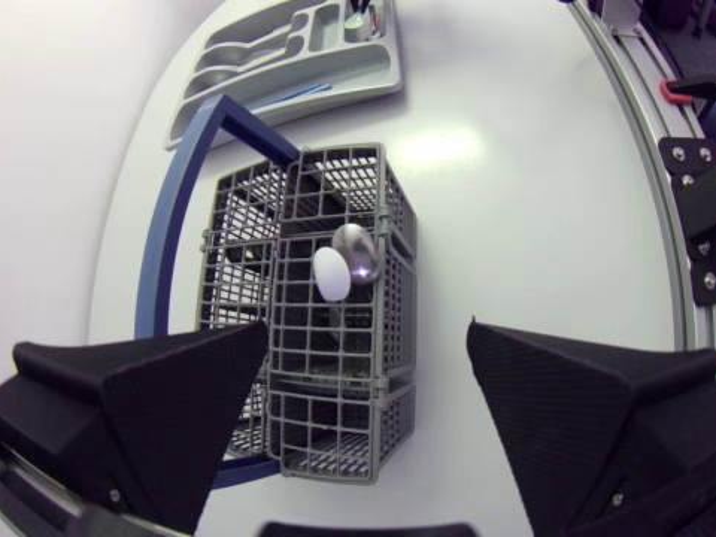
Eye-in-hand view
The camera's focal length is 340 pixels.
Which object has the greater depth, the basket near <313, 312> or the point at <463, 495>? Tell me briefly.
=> The point at <463, 495>, by depth.
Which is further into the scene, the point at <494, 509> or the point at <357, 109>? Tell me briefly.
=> The point at <357, 109>, by depth.
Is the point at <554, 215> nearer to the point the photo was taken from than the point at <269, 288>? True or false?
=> false
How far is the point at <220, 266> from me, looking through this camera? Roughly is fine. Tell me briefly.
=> The depth is 239mm.
